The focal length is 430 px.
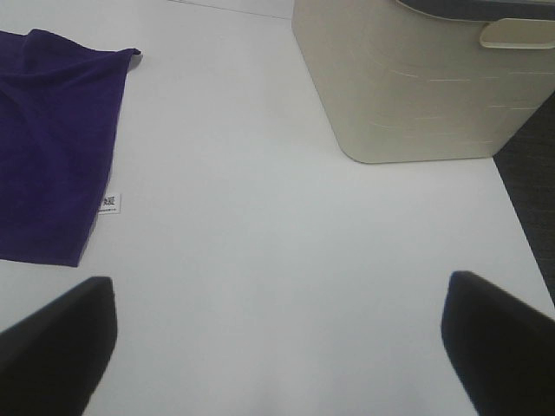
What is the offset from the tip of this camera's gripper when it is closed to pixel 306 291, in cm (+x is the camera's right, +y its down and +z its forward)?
(2.6, 5.8, 27.3)

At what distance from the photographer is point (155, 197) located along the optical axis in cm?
43.7

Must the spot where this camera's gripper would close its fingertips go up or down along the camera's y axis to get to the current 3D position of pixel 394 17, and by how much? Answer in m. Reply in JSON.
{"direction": "up", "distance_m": 0.176}

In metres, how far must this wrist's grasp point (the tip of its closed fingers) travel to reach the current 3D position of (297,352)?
0.258

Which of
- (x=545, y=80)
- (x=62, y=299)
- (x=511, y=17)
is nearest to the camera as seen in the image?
(x=62, y=299)

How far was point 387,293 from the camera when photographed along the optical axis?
1.323 feet

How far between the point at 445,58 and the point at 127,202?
0.323m

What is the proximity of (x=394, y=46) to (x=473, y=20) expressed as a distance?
0.205 ft

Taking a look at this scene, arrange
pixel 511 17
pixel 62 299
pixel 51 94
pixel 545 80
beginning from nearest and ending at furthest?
pixel 62 299, pixel 511 17, pixel 545 80, pixel 51 94

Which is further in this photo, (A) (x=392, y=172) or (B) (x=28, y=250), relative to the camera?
(A) (x=392, y=172)

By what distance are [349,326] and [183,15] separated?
0.516 meters

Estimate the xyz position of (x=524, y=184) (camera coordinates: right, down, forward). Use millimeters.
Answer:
(940, -34, 1670)

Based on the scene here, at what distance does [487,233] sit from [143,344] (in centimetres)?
35.9

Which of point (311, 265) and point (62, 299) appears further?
point (311, 265)

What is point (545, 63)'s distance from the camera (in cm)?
40.9

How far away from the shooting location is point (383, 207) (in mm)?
469

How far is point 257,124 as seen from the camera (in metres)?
0.526

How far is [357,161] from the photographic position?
0.507 metres

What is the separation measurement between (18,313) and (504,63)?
468mm

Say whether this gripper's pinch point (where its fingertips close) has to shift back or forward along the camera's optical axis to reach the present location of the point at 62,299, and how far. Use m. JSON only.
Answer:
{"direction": "back", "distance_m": 0.019}

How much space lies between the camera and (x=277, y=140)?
0.512m

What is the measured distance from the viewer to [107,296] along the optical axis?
116 millimetres

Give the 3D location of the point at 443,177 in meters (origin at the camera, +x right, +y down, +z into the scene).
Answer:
(0.194, -0.019, 0.511)

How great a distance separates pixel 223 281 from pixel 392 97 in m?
0.233

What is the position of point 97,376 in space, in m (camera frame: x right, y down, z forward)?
(-0.045, 0.046, 0.110)

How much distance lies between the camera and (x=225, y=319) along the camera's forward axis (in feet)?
1.204

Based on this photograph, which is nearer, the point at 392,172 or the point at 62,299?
the point at 62,299
